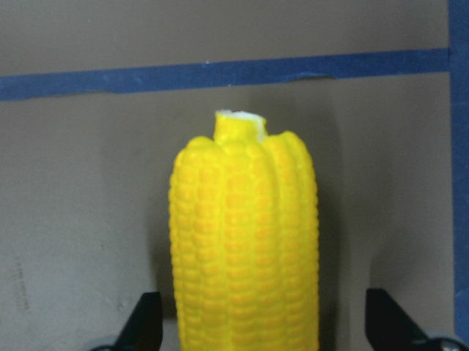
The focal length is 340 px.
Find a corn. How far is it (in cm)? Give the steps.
Position in the image: (243, 200)
Edge pixels: (170, 232), (317, 229)
Apparent size = √((317 − 170)² + (232 − 229)²) = 147 px
Actual size ≈ 4.8 cm
Distance = focal length × actual size ÷ apparent size = 340 × 4.8 ÷ 147 = 11.1 cm
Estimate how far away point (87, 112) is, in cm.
13.6
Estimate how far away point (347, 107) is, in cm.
14.0
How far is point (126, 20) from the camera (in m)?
0.13
